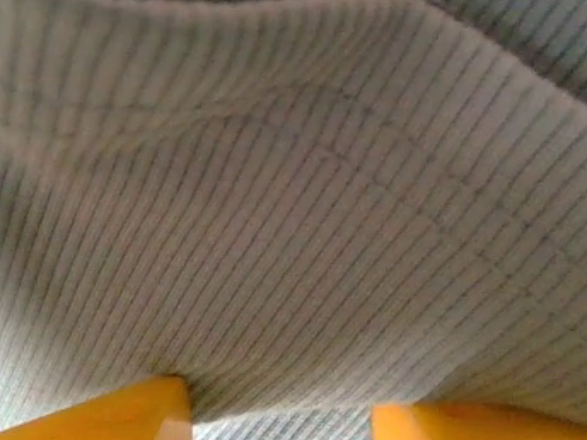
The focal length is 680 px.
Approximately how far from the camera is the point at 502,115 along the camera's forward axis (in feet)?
0.207

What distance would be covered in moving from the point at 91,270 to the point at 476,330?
0.047 meters

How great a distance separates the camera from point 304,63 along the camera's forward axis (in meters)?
0.066

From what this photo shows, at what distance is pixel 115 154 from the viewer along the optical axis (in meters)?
0.076

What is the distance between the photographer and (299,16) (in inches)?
2.39

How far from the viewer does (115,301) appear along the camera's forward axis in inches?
3.43

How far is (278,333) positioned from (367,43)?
0.035 m

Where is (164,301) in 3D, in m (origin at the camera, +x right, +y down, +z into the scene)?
(-0.016, 0.010, 0.084)

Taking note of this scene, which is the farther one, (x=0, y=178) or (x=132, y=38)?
(x=0, y=178)

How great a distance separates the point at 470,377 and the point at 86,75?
2.03 inches

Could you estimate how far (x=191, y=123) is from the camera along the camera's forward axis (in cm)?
7.2

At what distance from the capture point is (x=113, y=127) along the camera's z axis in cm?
6.8

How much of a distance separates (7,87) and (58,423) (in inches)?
1.49

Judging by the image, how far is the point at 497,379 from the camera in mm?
75

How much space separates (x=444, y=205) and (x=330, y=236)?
13mm

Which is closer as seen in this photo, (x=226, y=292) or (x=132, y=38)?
(x=132, y=38)

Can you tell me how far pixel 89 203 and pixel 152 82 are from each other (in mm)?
24

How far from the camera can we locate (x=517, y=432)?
75 mm

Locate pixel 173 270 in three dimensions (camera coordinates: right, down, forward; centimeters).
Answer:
(-1.5, 0.6, 8.2)

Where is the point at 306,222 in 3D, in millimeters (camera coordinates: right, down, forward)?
(1, 0, 75)
